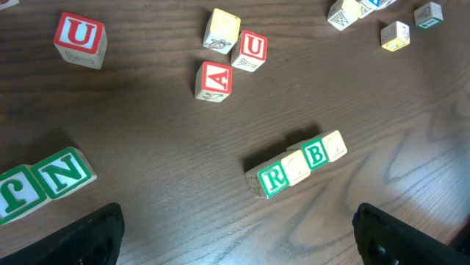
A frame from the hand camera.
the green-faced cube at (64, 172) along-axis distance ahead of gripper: 7.2 cm
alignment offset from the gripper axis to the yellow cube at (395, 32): 24.7 cm to the right and 5.0 cm up
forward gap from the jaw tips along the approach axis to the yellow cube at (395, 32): 32.9 cm
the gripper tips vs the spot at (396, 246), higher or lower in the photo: higher
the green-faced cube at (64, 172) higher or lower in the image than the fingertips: higher
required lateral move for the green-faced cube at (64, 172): left
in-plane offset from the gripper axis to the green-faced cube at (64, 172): 12.6 cm to the left and 3.0 cm down
